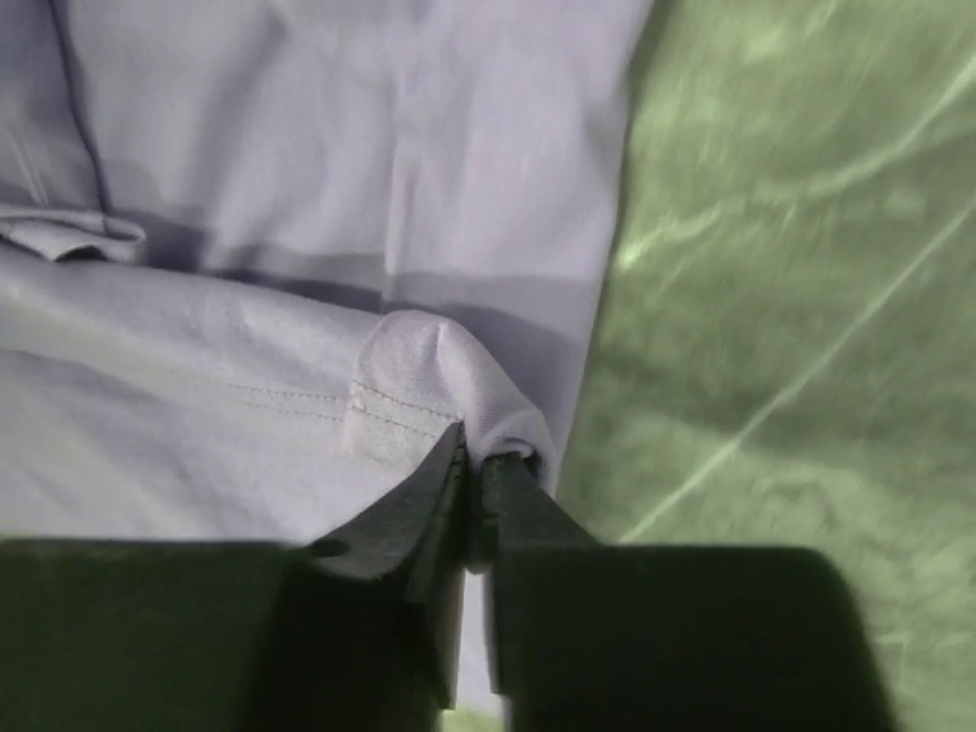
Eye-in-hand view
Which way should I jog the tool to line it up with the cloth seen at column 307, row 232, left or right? Left.
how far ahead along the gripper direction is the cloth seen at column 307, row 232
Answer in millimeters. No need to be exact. 64 millimeters.
